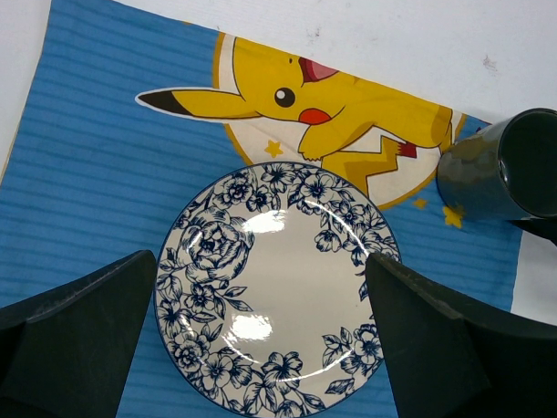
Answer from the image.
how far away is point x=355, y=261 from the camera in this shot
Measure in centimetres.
32.6 centimetres
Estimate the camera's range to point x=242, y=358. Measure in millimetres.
299 millimetres
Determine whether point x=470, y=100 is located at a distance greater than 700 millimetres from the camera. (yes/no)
No
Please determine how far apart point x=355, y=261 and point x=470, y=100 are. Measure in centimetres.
21.3 centimetres
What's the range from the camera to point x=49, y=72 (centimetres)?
29.0 centimetres
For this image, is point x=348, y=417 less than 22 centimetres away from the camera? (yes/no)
No
